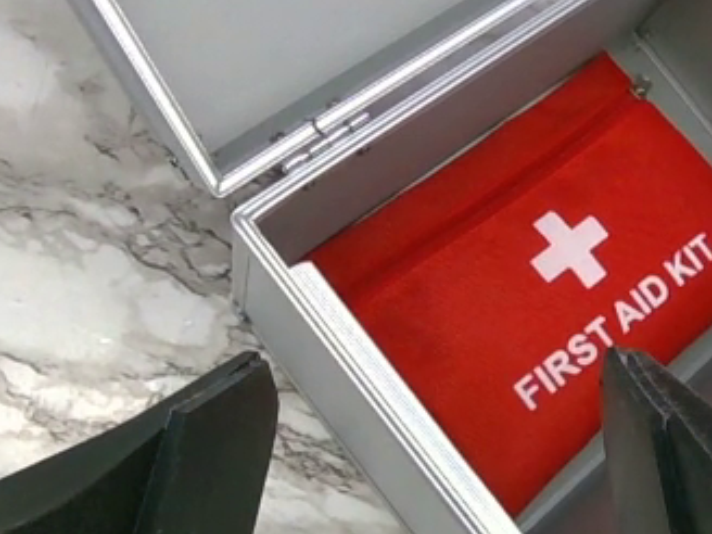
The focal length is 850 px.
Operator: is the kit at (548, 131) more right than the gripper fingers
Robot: yep
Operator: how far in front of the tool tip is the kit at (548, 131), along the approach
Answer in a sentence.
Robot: Along where the gripper points, the separation between its tips and the kit at (548, 131) is 21 cm.
